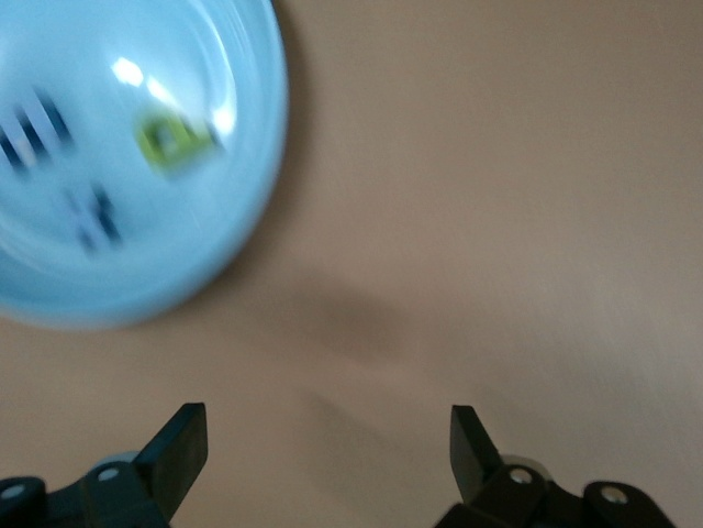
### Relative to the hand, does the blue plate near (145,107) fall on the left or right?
left

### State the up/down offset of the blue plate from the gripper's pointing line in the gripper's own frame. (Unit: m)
up by 0.134 metres

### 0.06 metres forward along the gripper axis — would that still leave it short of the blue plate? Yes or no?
no

